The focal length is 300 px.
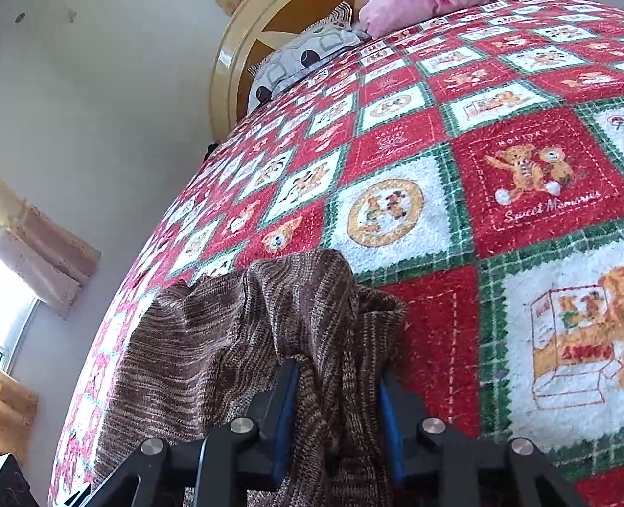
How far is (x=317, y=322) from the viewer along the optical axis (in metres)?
0.106

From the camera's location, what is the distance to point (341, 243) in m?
0.174

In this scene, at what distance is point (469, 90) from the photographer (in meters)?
0.215

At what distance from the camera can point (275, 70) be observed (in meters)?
1.075

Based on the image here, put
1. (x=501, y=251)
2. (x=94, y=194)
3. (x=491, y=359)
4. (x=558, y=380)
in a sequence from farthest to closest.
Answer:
(x=94, y=194)
(x=501, y=251)
(x=491, y=359)
(x=558, y=380)

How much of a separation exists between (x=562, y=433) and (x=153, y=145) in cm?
229.4

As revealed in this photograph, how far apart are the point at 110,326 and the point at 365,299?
646 millimetres

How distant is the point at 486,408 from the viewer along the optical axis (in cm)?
7.4

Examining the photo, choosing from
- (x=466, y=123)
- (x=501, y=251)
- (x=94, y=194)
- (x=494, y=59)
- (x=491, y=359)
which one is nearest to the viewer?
(x=491, y=359)

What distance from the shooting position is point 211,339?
0.157 m

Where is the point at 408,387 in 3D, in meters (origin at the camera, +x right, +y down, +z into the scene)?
(0.035, 0.049, 0.098)

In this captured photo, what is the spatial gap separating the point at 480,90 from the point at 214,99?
1643 millimetres

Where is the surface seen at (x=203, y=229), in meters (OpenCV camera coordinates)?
(-0.150, -0.036, 0.399)

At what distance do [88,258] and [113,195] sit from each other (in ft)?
1.444

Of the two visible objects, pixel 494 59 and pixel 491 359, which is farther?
pixel 494 59

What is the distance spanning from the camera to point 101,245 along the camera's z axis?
4.543 feet

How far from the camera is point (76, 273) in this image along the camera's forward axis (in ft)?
3.850

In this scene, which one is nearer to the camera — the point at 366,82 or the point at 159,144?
the point at 366,82

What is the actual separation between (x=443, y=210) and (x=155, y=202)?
195.9 centimetres

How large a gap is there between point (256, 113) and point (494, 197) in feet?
3.920

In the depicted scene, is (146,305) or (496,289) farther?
(146,305)

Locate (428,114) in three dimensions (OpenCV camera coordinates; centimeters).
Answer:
(9.7, -12.2, 22.4)

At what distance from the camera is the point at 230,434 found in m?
0.063
